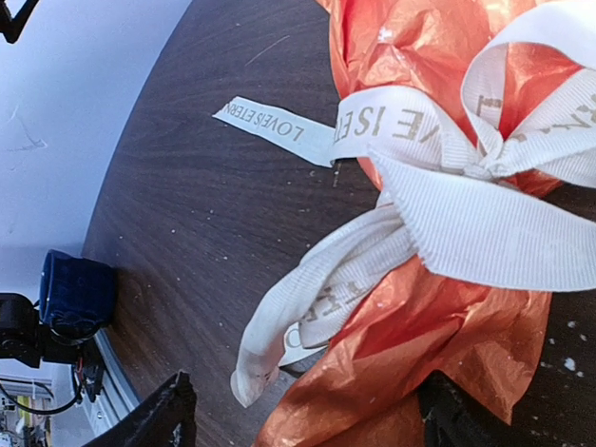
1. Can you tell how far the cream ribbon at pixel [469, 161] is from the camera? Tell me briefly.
The cream ribbon at pixel [469, 161] appears at a camera distance of 7.7cm.
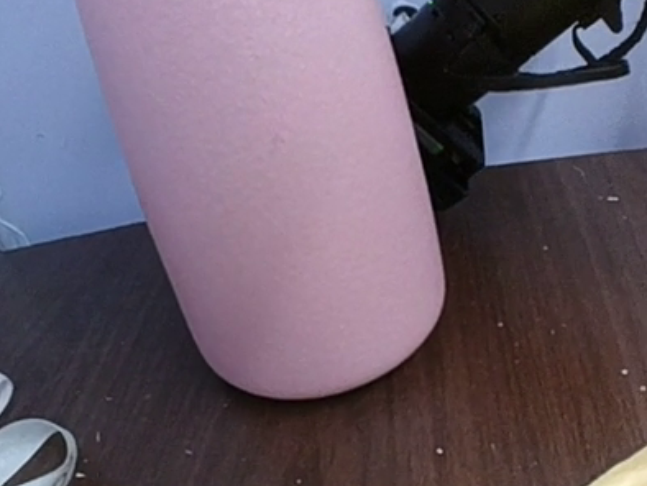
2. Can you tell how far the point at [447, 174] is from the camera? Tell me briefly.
The point at [447, 174] appears at a camera distance of 29.3cm.
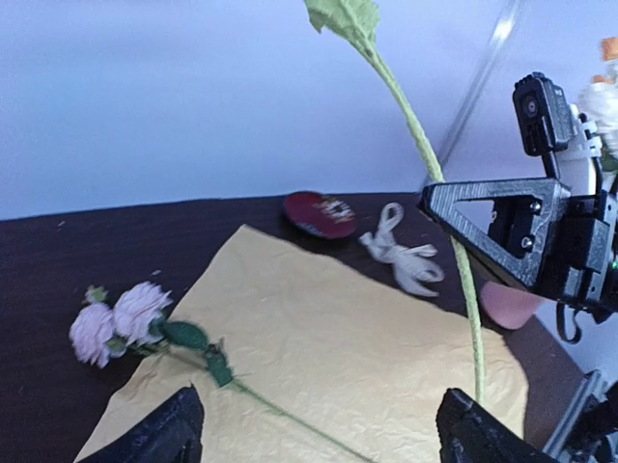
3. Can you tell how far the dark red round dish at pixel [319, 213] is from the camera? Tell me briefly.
The dark red round dish at pixel [319, 213] appears at a camera distance of 67.8cm.
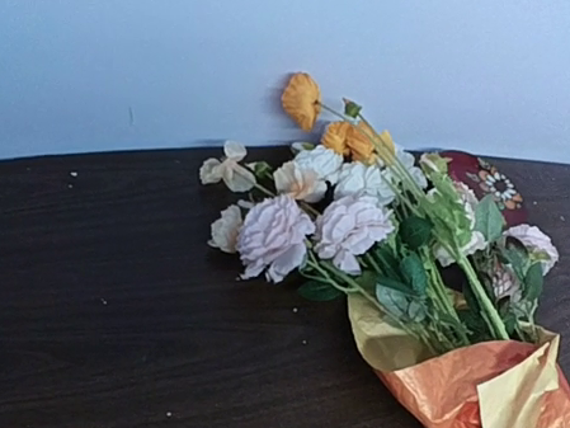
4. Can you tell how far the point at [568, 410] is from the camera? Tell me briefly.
The point at [568, 410] appears at a camera distance of 28.1cm.
